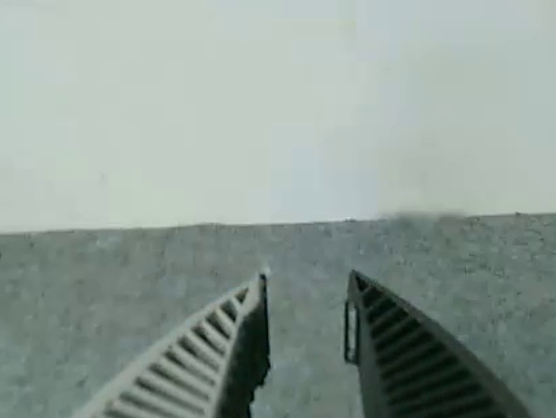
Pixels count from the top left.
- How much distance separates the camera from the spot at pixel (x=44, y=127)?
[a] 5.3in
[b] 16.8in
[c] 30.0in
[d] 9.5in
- b
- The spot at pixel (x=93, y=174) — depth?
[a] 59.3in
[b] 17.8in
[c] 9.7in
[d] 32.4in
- b
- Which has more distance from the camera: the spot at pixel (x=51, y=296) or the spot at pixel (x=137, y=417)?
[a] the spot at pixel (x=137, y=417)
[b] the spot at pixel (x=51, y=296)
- b
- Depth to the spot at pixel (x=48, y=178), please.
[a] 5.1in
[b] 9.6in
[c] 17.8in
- c
